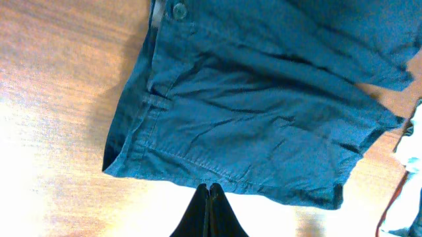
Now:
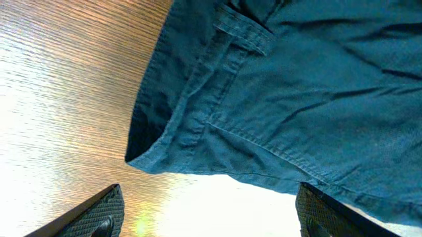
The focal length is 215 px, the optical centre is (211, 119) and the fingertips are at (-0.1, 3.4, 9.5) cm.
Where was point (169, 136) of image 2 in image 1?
[124, 153]
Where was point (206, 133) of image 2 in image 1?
[146, 152]
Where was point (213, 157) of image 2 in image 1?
[153, 166]
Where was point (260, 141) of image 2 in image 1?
[180, 155]
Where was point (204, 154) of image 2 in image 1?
[147, 164]
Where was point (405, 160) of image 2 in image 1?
[274, 158]
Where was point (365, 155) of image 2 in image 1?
[246, 157]
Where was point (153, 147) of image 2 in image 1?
[117, 159]
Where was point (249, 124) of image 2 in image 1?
[170, 145]
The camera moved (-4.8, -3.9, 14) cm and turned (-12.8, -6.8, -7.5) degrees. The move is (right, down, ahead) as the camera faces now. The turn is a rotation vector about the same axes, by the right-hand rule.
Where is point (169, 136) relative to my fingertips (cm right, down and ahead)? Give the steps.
Same point in image 1: (124, 153)
Lens distortion: small
With the camera's turn undone = (124, 153) rotated by (12.8, 6.8, 7.5) degrees = (152, 95)
Disparity in y = 95 - 136 = -41 px
Pixels from centre = 95 - 119 = -24 px
Depth = (focal length * move down - pixels from centre * move ahead) / disparity = (215 * (-3.9) - (-24) * 14) / (-41) = (-838.5 - (-336)) / (-41) = -502.5 / (-41) = 12.3 cm
Right of the camera = (x - centre x) * depth / focal length = (169 - 211) * 12.3 / 215 = -2.4 cm
Down from the camera = (y - centre y) * depth / focal length = (136 - 119) * 12.3 / 215 = 1.0 cm
From the fingertips = (right, down, depth) - fingertips = (-2.4, 1.0, 12.3) - (-0.1, 3.4, 9.5) = (-2.3, -2.4, 2.8) cm
Between the fingers? no
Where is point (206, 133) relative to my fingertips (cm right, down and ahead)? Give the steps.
Same point in image 1: (146, 152)
Lens distortion: small
With the camera's turn undone = (146, 152) rotated by (12.8, 6.8, 7.5) degrees = (173, 97)
Disparity in y = 97 - 133 = -36 px
Pixels from centre = 97 - 119 = -22 px
Depth = (focal length * move down - pixels from centre * move ahead) / disparity = (215 * (-3.9) - (-22) * 14) / (-36) = (-838.5 - (-308)) / (-36) = -530.5 / (-36) = 14.7 cm
Right of the camera = (x - centre x) * depth / focal length = (206 - 211) * 14.7 / 215 = -0.3 cm
Down from the camera = (y - centre y) * depth / focal length = (133 - 119) * 14.7 / 215 = 1.0 cm
From the fingertips = (right, down, depth) - fingertips = (-0.3, 1.0, 14.7) - (-0.1, 3.4, 9.5) = (-0.2, -2.4, 5.2) cm
Between the fingers? no
